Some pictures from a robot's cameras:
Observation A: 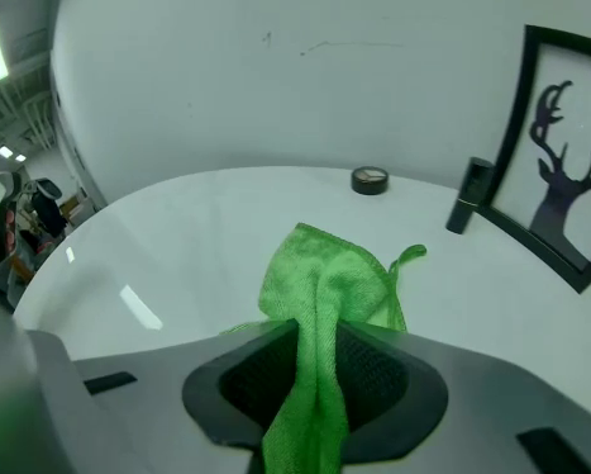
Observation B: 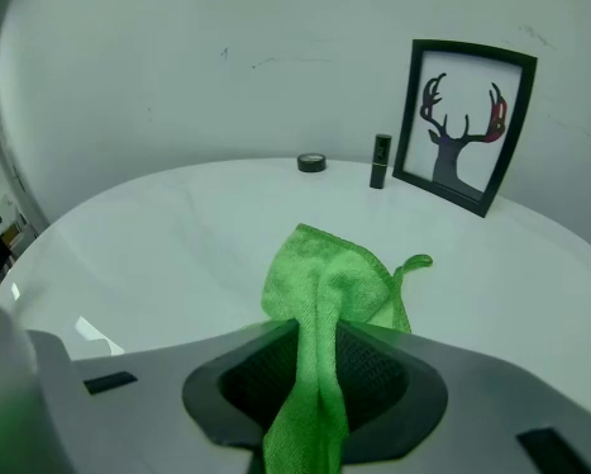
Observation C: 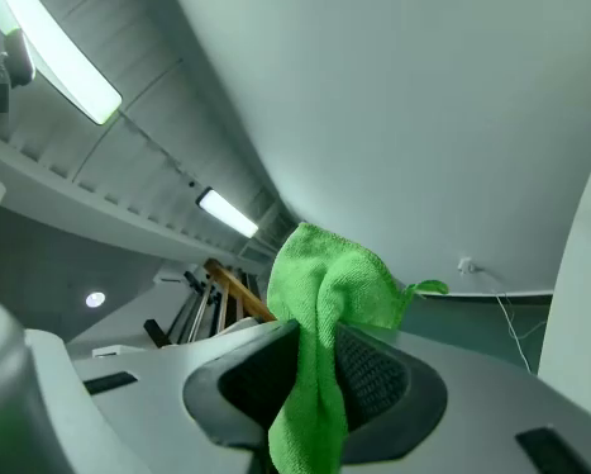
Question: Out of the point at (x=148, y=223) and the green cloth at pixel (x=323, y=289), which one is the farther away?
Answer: The point at (x=148, y=223).

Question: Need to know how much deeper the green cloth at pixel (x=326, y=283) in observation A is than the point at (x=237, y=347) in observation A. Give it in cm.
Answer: 4.4 cm.

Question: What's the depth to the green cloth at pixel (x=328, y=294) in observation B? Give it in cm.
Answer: 11.7 cm.

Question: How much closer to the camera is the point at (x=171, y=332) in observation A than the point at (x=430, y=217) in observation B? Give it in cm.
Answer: 5.5 cm.

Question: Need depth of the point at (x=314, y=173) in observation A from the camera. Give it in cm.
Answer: 28.9 cm.

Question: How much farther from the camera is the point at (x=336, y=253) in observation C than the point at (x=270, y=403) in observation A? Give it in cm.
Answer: 5.0 cm.

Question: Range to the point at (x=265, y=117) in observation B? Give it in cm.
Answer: 32.9 cm.

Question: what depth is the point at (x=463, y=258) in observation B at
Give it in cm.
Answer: 14.5 cm.

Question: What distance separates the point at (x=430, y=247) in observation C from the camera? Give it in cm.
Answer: 93.4 cm.

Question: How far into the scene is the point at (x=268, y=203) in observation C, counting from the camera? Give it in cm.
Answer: 287.7 cm.

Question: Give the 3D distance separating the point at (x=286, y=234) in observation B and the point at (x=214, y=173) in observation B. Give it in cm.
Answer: 23.5 cm.

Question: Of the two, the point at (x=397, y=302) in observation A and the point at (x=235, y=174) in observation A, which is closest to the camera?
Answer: The point at (x=397, y=302) in observation A.

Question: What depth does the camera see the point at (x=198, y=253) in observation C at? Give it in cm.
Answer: 213.2 cm.

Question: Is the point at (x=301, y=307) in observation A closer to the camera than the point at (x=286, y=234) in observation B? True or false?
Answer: True.

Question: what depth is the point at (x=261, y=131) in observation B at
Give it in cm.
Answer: 34.9 cm.

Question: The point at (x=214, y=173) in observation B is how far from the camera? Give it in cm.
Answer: 34.0 cm.

